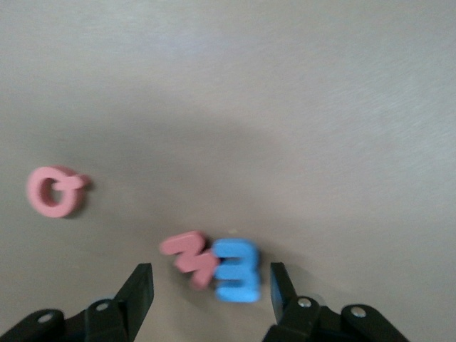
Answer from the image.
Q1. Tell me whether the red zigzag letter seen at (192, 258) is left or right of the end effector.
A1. Left!

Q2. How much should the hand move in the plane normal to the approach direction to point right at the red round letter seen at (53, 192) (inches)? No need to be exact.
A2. Shift 4 inches to the left and 2 inches up.

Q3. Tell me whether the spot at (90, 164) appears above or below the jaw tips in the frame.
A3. In the frame, the spot at (90, 164) is above the jaw tips.

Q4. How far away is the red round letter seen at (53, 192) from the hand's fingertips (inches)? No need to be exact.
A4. 5 inches away.

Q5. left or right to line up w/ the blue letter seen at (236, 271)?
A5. It's right for the blue letter seen at (236, 271).

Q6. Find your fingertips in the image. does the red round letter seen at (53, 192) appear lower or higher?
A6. In the image, the red round letter seen at (53, 192) appears higher than the fingertips.

